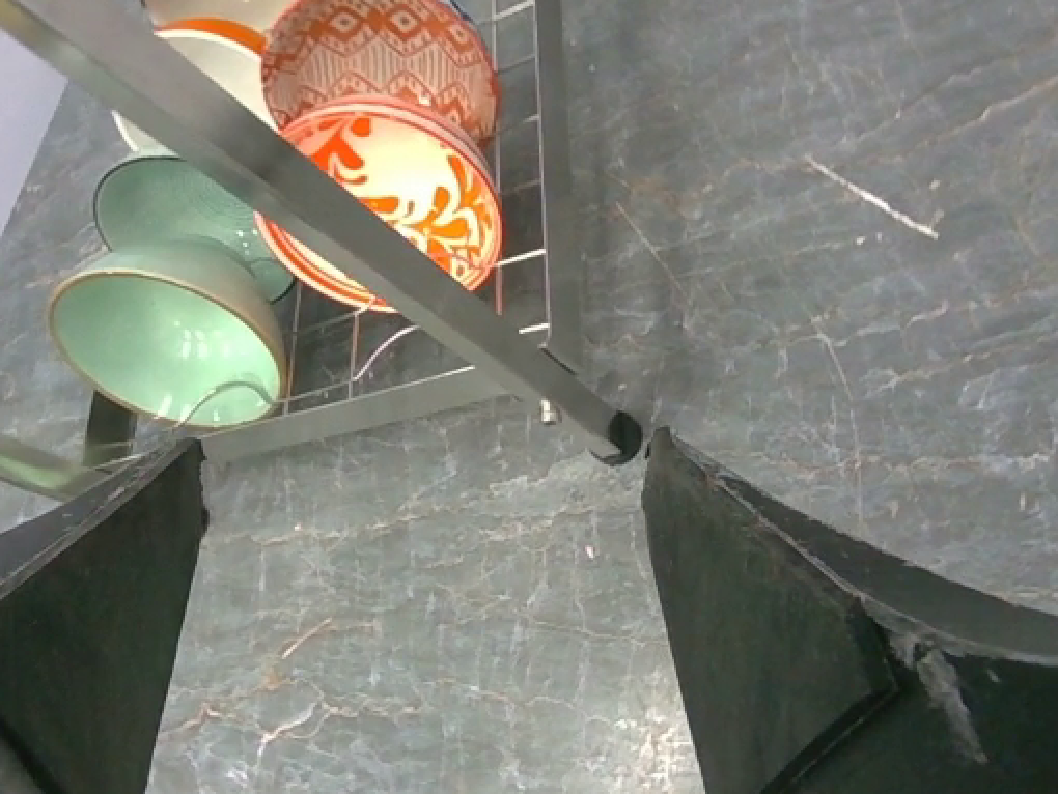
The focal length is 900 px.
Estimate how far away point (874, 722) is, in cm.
7.2
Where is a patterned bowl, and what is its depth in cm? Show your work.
Location: (378, 36)
Opposite edges: (267, 41), (492, 64)
Apparent span = sqrt((492 - 267)**2 + (64 - 41)**2) = 226 px
Real span ~ 10.7 cm
Distance = focal length * real span / apparent span = 900 * 10.7 / 226 = 42.6 cm
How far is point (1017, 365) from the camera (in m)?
0.32
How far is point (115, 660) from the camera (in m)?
0.11
